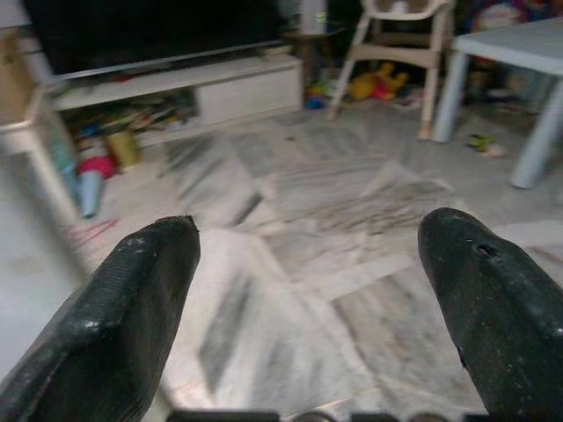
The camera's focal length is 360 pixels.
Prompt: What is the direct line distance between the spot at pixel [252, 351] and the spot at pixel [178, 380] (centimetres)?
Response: 18.5

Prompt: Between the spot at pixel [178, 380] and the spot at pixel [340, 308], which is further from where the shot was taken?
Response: spot at pixel [340, 308]

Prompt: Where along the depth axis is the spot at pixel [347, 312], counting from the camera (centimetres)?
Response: 97.0

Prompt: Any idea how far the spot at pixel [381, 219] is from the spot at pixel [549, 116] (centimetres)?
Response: 66.4

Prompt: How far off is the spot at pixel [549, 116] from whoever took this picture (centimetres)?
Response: 123.2

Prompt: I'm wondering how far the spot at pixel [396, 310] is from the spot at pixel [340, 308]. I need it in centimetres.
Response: 14.7

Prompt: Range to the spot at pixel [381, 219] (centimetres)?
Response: 128.0

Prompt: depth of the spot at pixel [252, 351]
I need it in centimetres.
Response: 89.4

